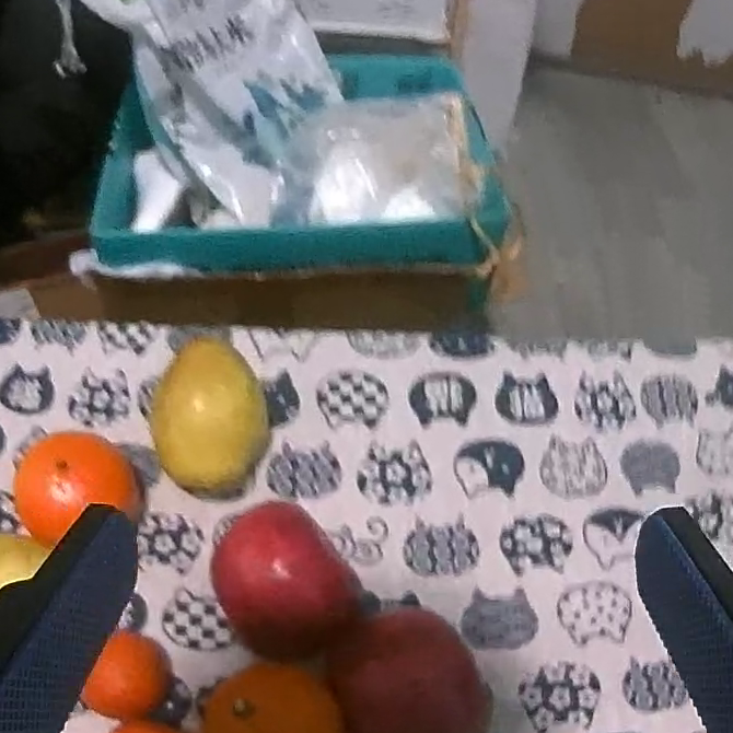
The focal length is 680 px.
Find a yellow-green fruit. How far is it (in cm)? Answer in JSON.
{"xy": [208, 409], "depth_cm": 33.0}
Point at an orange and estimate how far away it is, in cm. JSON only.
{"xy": [275, 730], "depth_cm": 23.9}
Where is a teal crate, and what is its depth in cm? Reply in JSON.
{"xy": [365, 79], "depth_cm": 70.6}
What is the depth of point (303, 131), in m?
0.56
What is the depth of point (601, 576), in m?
0.34
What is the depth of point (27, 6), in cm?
53.0
